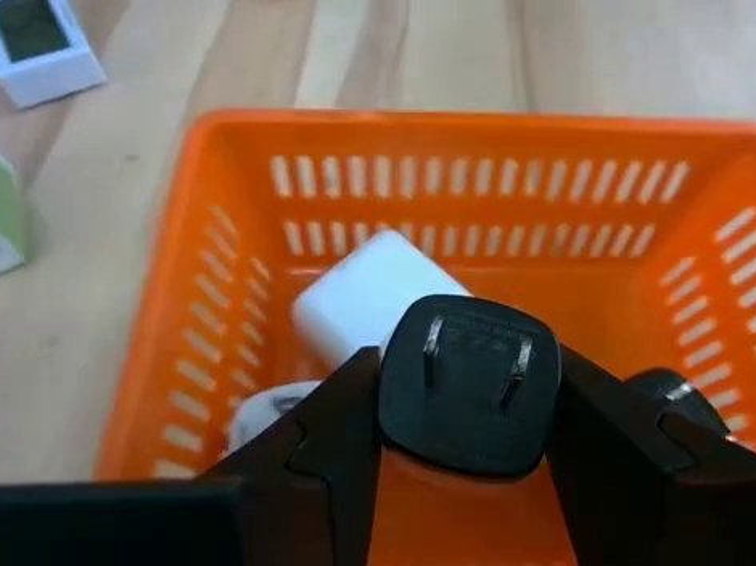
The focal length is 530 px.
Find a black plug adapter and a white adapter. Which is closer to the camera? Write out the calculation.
Black plug adapter: at (468, 383), depth: about 8.6 cm
White adapter: at (367, 298), depth: about 13.4 cm
Depths: 8.6 < 13.4
Answer: black plug adapter
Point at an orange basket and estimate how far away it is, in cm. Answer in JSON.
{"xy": [230, 177], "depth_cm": 13.8}
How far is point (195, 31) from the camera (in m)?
0.236
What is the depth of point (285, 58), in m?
0.230
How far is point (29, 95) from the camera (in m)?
0.204
